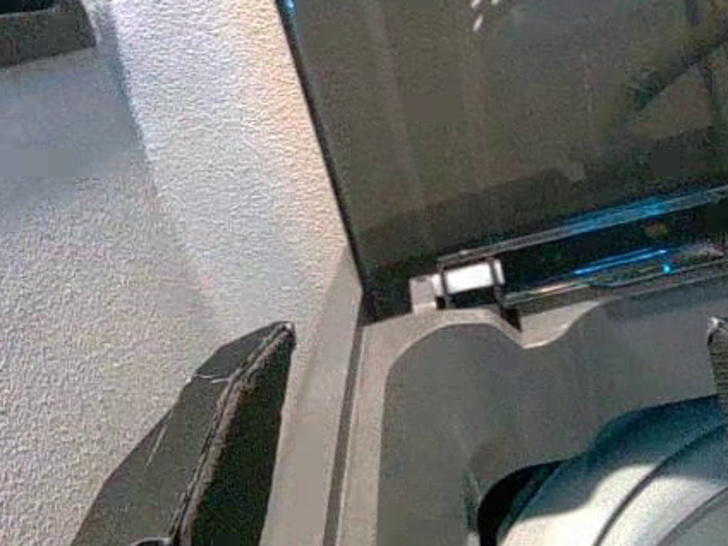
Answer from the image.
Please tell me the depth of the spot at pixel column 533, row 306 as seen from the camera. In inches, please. Roughly 11.2 in.
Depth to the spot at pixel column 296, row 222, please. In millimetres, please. Roughly 517 mm.
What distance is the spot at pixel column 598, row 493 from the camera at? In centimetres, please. Roughly 33.2 cm.
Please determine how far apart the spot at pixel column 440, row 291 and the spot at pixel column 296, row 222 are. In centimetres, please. Roughly 24.5 cm.
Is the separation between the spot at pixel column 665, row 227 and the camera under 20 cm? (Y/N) N.
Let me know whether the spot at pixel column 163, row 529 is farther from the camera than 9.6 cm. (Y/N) N.
